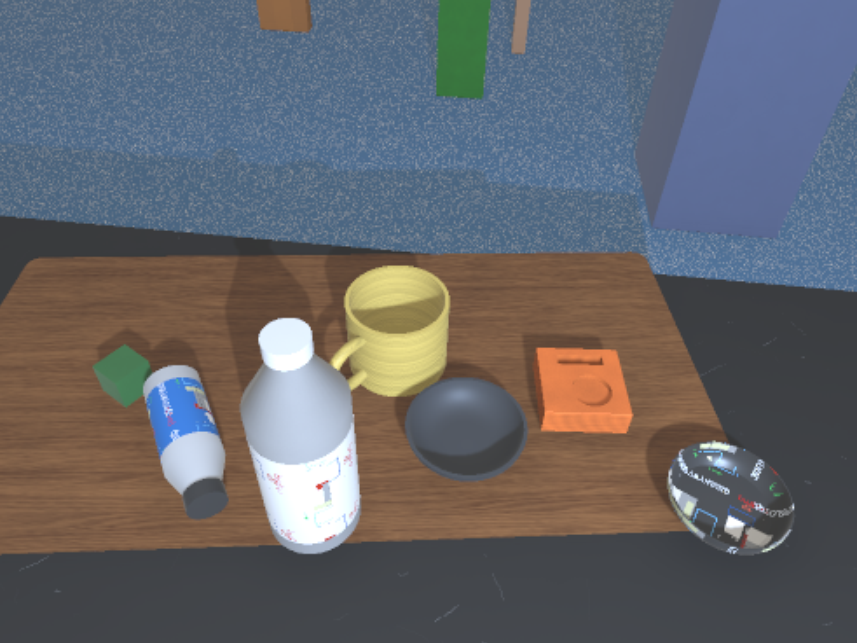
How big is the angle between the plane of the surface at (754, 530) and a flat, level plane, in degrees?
0 deg

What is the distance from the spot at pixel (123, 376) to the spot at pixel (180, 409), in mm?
78 millimetres

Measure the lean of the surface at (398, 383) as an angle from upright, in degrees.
0 deg

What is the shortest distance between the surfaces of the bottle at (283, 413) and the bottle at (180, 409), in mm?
27 millimetres

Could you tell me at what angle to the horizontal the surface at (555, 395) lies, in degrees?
0 deg

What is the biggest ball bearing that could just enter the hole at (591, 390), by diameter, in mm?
35 millimetres

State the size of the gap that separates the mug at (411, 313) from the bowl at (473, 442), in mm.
15 millimetres

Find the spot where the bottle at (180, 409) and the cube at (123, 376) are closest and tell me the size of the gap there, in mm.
20 millimetres

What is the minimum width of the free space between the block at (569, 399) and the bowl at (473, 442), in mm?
18 millimetres

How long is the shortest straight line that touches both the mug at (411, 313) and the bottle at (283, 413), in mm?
52 millimetres

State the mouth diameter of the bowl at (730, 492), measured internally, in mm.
88 millimetres

